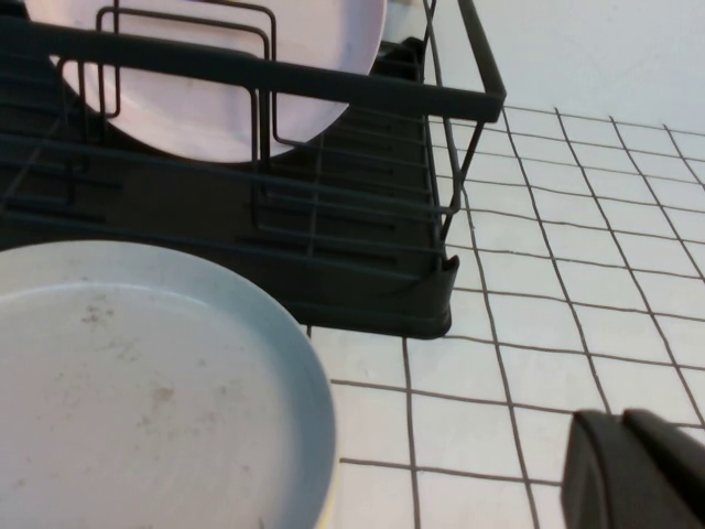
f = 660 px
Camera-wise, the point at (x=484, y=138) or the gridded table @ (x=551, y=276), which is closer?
The gridded table @ (x=551, y=276)
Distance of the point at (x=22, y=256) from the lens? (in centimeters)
Approximately 29.6 cm
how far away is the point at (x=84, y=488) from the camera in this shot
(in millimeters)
Approximately 248 mm
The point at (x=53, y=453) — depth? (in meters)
Approximately 0.256 m
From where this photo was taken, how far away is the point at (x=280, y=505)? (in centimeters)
Approximately 24.8 cm
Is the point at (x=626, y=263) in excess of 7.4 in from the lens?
Yep
